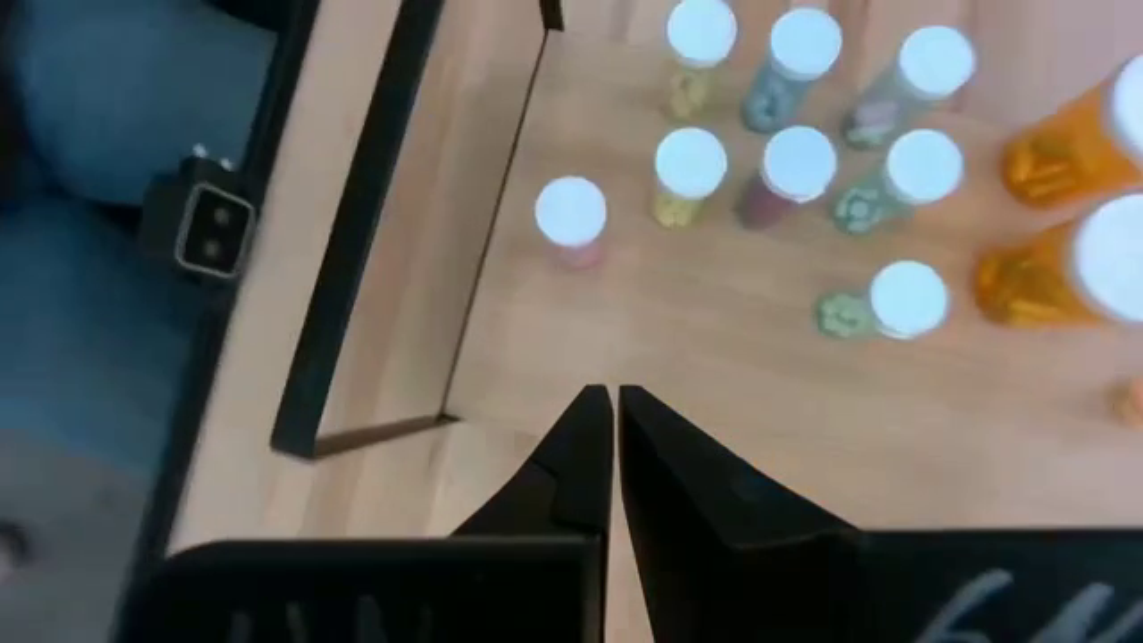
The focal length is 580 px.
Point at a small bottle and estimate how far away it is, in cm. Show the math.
Position in the image: (934, 65)
Edges: (851, 146), (962, 34)
Apparent size = sqrt((962 - 851)**2 + (146 - 34)**2) = 158 px
Actual size ~ 6.1 cm
Distance from the camera = focal length * actual size / apparent size = 580 * 6.1 / 158 = 22.4 cm
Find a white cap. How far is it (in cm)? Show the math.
Position in the image: (692, 161)
Edges: (692, 127), (692, 199)
Apparent size = 199 - 127 = 72 px
Actual size ~ 2.7 cm
Distance from the camera = focal length * actual size / apparent size = 580 * 2.7 / 72 = 21.8 cm
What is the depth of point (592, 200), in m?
0.217
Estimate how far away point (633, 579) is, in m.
0.304
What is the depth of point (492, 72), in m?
0.338
